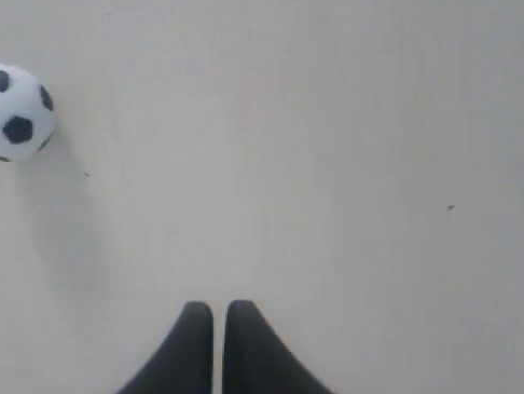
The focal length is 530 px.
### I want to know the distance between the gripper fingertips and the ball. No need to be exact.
Roughly 12 centimetres.

